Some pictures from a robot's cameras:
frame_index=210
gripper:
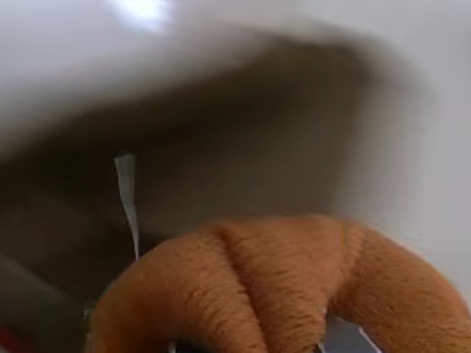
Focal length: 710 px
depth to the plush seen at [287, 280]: 9.1 cm
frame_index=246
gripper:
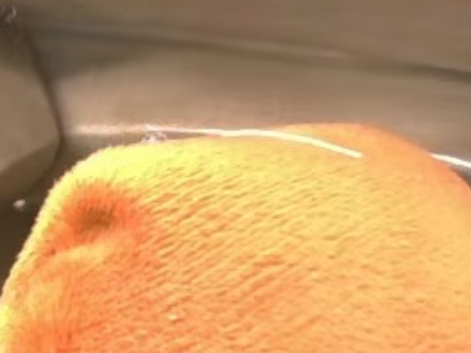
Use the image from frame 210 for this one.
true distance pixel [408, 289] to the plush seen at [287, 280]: 2.6 cm
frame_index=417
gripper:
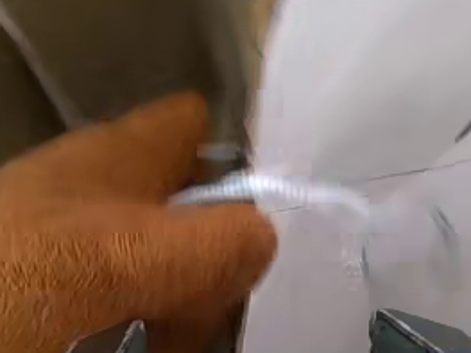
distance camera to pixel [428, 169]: 25.1 cm
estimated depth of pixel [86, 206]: 11.7 cm
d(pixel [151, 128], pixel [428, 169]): 13.2 cm
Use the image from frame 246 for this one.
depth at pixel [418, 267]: 8.4 cm
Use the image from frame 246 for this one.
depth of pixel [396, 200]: 8.8 cm
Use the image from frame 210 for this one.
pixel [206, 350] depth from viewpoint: 8.0 cm
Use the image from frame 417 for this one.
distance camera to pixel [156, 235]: 10.9 cm
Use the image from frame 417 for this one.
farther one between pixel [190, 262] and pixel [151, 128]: Pixel [151, 128]
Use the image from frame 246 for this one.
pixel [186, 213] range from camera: 8.0 cm
